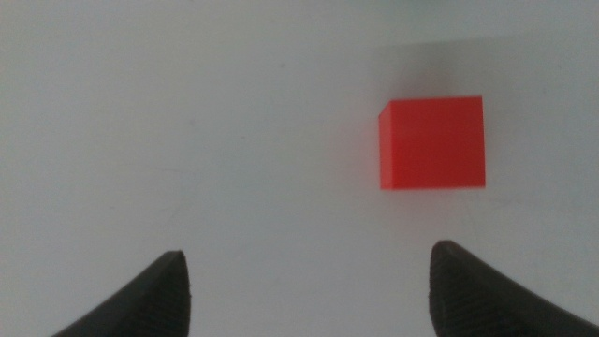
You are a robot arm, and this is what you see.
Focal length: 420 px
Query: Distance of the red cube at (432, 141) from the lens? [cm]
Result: Its depth is about 22.1 cm.
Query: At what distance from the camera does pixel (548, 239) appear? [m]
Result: 0.269 m, roughly.
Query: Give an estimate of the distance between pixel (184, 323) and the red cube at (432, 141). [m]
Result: 0.157 m
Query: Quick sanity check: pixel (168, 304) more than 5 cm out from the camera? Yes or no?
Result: Yes.
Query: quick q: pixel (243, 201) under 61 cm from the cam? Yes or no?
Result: Yes.
